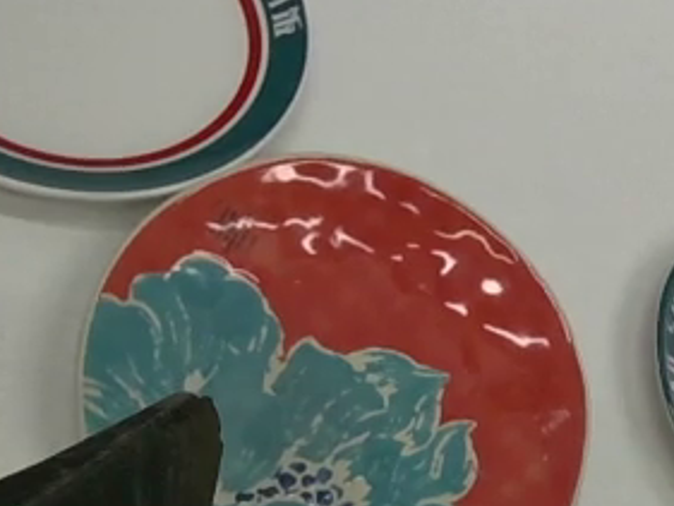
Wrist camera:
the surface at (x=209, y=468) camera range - 15 cm
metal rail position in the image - Can't see any metal rail
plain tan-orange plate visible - No
